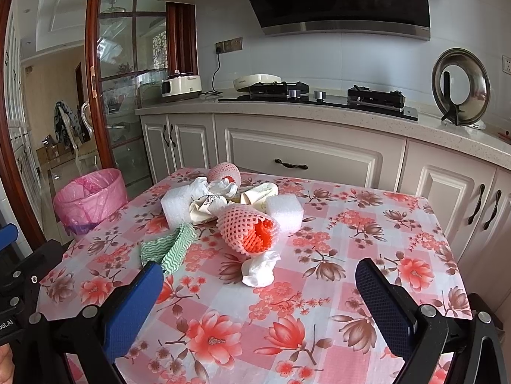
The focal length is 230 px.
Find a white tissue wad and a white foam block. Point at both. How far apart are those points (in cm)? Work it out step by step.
White tissue wad: at (257, 269), depth ≈ 31.3 cm
White foam block: at (284, 208), depth ≈ 42.8 cm
Difference in the image plane ≈ 9.3 cm
Depth difference = 42.8 - 31.3 = 11.5 cm
Straight-line distance = √(difference in the image plane² + depth difference²) = √(9.3² + 11.5²) = 14.8 cm
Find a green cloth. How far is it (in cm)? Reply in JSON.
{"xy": [170, 259], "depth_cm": 33.2}
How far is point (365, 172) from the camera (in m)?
0.639
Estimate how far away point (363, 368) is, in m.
0.198
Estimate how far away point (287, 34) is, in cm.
109.1
